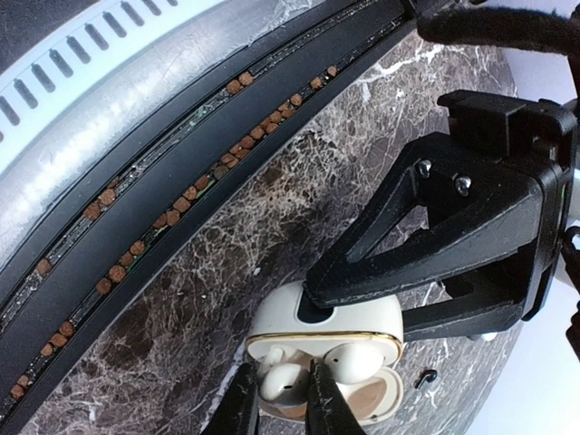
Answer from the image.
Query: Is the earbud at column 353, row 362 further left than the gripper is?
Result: No.
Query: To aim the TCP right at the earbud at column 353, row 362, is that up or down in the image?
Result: up
